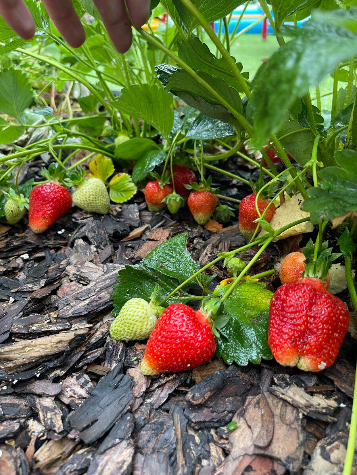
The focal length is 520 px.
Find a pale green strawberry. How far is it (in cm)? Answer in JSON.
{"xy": [134, 320], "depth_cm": 29.3}
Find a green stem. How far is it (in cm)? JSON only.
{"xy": [235, 251], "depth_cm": 28.2}
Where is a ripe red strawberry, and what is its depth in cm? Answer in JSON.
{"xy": [306, 324], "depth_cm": 26.0}
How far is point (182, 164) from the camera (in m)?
0.437
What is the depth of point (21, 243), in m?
0.420
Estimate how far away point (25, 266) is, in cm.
39.6
